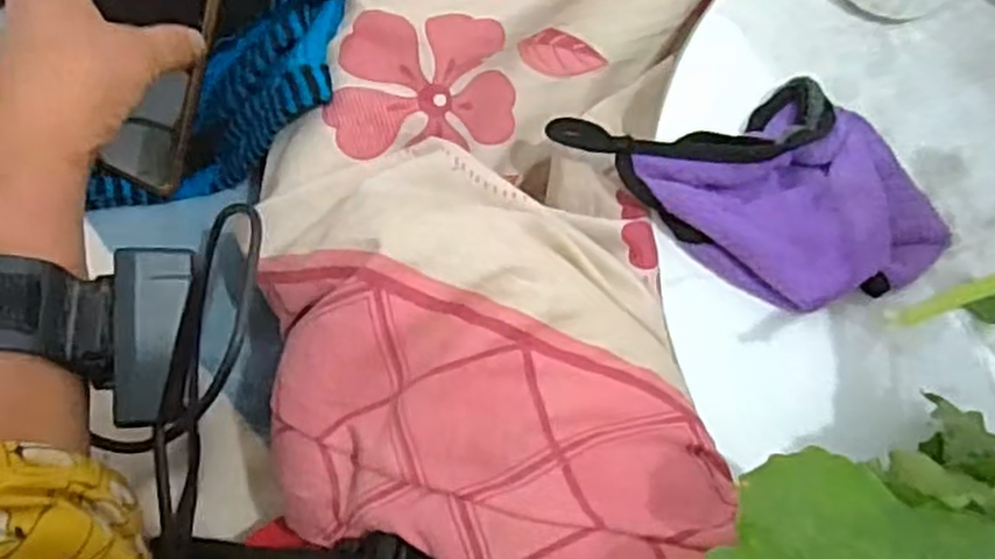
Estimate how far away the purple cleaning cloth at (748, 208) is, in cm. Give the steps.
Endpoints: (547, 128), (949, 243)
Physical span ≈ 19.8 cm
Apparent span = sqrt((949 - 547)^2 + (243 - 128)^2) = 418 px
Focal length ≈ 840 px
Depth = focal length * physical span / apparent span = 840 * 19.8 / 418 = 39.8 cm
